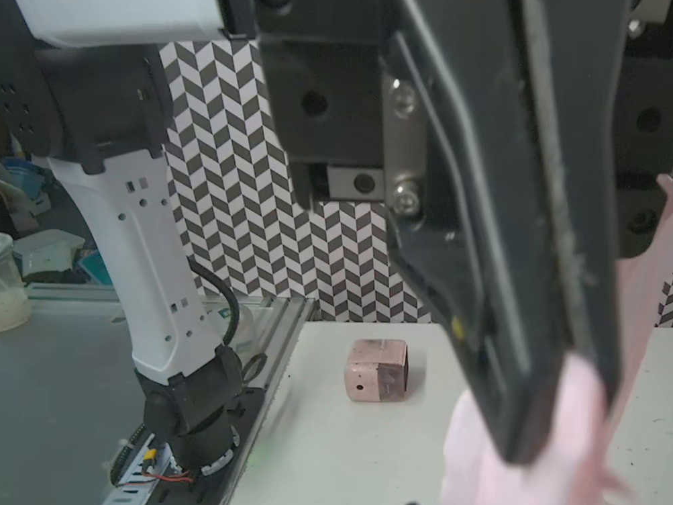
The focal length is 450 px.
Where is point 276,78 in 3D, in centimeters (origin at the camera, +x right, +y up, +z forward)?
(-1.1, 3.5, 10.5)

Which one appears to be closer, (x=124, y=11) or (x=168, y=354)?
(x=124, y=11)

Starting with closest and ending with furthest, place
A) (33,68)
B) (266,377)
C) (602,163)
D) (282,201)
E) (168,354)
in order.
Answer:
(602,163) → (33,68) → (168,354) → (266,377) → (282,201)

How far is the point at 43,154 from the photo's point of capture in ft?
1.243

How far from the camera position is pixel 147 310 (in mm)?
447

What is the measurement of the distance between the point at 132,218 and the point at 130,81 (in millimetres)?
98

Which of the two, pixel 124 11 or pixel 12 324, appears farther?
pixel 12 324

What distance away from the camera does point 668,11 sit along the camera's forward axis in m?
0.091

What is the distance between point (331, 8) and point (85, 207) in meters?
0.373

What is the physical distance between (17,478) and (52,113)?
0.428 metres

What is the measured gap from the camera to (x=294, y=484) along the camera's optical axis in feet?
1.704

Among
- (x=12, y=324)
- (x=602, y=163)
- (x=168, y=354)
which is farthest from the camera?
(x=12, y=324)

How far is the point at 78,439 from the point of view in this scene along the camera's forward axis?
623mm

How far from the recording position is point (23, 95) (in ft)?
1.156

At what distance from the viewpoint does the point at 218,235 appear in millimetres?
804

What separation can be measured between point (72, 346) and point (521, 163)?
852mm

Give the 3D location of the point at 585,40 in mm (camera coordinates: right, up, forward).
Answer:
(38, 31, 63)

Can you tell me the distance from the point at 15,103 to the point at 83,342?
51.4cm

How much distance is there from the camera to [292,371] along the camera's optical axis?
67.6 cm

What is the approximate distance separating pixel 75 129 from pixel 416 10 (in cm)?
34.8

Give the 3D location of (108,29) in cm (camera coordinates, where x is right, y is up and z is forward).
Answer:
(-12.1, 11.6, 29.6)

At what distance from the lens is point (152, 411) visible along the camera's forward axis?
501mm
